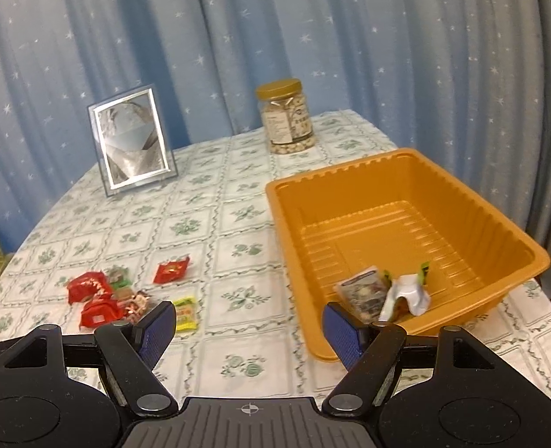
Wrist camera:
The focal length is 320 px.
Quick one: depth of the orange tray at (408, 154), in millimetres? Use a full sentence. From where the picture was taken, the orange tray at (408, 154) is about 417 millimetres away.
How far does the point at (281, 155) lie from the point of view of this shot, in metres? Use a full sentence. In this image, the depth of the point at (281, 155) is roughly 0.662 metres.
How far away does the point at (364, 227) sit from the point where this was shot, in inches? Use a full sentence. The z-distance from the camera to the point at (364, 227) is 16.0 inches.
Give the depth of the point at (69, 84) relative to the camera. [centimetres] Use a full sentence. The point at (69, 84) sits 78.0 centimetres from the camera.
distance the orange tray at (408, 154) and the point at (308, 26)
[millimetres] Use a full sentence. distance from the orange tray at (408, 154) to the point at (308, 26) is roughly 552 millimetres
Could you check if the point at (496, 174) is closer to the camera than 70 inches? Yes
